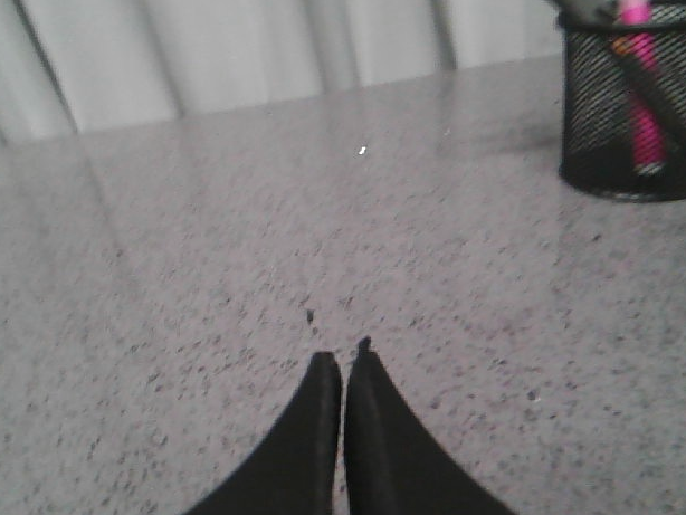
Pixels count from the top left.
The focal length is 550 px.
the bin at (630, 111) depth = 10.9in.
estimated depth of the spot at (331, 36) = 23.4in.
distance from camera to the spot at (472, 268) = 10.5in.
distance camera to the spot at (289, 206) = 14.0in.
